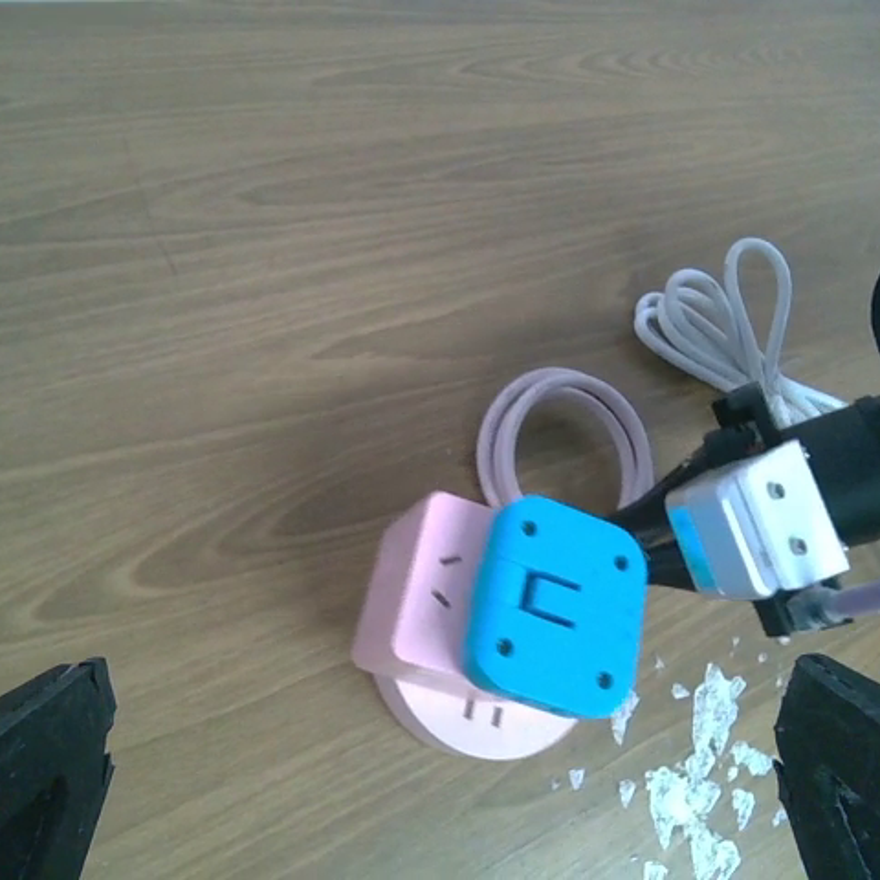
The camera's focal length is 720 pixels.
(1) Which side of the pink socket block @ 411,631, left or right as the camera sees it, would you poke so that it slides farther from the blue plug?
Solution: Right.
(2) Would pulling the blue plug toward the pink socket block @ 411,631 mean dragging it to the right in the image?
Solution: No.
